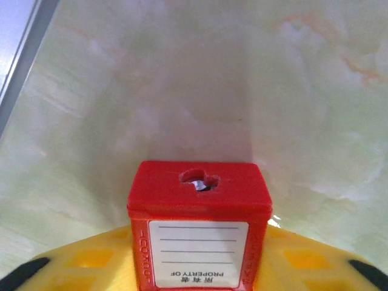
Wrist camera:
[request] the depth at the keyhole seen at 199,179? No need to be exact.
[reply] 7 cm
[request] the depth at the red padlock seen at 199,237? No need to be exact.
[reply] 7 cm
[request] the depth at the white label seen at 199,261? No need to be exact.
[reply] 7 cm
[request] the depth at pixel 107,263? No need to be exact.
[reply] 6 cm
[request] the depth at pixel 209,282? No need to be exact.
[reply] 8 cm
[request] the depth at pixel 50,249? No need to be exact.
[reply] 10 cm
